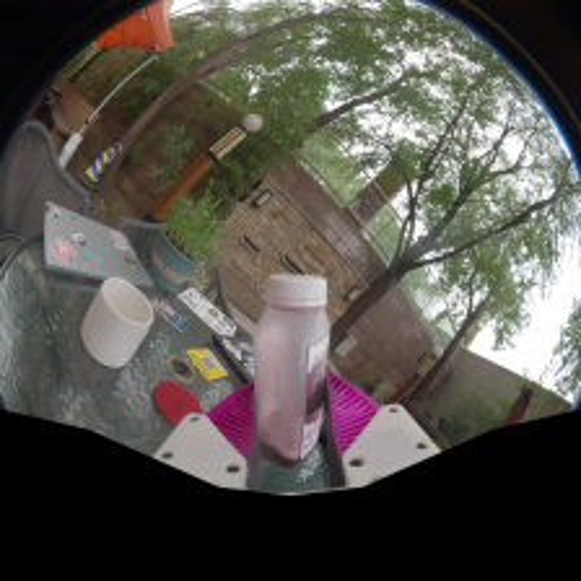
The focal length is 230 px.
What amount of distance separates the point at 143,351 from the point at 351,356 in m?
4.592

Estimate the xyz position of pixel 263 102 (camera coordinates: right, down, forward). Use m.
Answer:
(-0.398, -2.600, 2.316)

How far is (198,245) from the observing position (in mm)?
549

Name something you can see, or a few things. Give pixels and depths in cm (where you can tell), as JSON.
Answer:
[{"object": "white cup", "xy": [118, 322], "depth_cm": 20.2}, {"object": "glass table", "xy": [66, 338]}, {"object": "translucent bottle", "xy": [291, 364]}]

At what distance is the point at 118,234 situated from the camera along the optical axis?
476 mm

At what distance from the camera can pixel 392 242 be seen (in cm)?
385.5

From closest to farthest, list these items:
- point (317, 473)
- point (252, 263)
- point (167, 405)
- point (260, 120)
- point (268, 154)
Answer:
point (167, 405) → point (317, 473) → point (260, 120) → point (268, 154) → point (252, 263)

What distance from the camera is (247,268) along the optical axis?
3.386 metres

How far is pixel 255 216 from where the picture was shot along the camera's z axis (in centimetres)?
319.6

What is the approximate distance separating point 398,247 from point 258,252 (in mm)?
2512

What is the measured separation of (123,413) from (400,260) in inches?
170.25

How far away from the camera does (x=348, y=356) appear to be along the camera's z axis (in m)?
4.438

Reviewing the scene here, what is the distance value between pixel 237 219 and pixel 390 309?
3.369m

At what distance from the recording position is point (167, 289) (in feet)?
1.834

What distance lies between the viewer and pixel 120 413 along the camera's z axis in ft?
0.582

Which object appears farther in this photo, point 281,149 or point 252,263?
point 252,263

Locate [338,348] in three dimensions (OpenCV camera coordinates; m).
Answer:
(0.921, 1.182, 4.310)

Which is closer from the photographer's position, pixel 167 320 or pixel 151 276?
pixel 167 320
